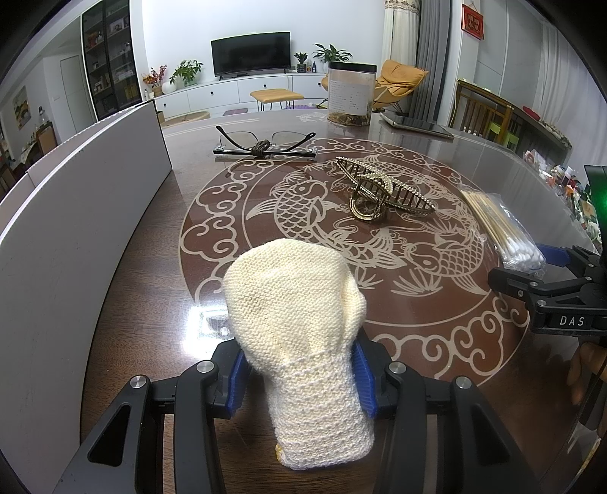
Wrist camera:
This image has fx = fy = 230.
(1) what depth is the surface at (393,228) at
A: 8.5 centimetres B: 18.2 centimetres C: 4.0 centimetres
Solution: B
(2) What's the depth to the surface at (298,403)?
A: 13.8 centimetres B: 7.3 centimetres
Solution: B
(3) How much farther off is the surface at (331,135) than the surface at (433,387)?
A: 15.2 centimetres B: 25.6 centimetres
Solution: B
(4) Find the distance between the surface at (437,138) and the camera.
A: 36.4 centimetres B: 12.0 centimetres C: 20.9 centimetres D: 63.3 centimetres
Solution: A
(5) Depth comparison between the surface at (110,233) and the surface at (447,109): which is farther?
A: the surface at (110,233) B: the surface at (447,109)
Solution: B
